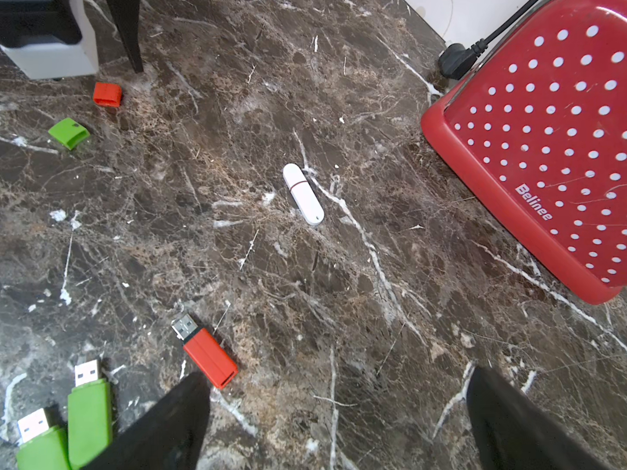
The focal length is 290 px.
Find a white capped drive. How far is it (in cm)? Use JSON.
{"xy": [304, 193], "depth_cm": 26.5}
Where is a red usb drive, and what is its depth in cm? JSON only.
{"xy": [205, 352], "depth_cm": 20.0}
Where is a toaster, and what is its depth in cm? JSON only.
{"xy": [600, 142], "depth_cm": 22.8}
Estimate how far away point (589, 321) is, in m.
0.330
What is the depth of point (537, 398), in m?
0.276
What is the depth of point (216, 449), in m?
0.191
